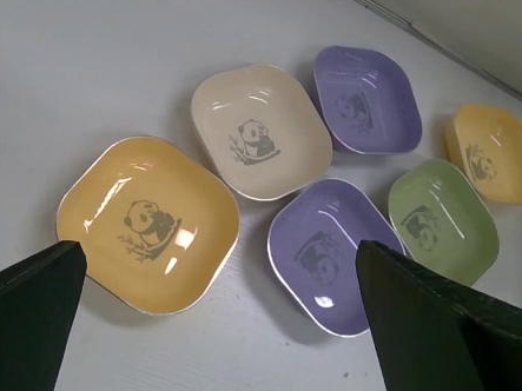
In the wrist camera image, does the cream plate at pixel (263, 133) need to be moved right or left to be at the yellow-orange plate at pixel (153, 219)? left
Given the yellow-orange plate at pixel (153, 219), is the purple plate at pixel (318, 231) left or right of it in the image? right
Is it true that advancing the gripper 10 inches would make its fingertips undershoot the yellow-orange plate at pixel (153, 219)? no
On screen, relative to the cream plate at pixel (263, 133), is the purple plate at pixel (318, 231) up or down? down
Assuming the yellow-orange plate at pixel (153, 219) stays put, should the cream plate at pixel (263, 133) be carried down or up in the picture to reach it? down
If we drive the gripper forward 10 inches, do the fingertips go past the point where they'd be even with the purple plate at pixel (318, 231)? yes
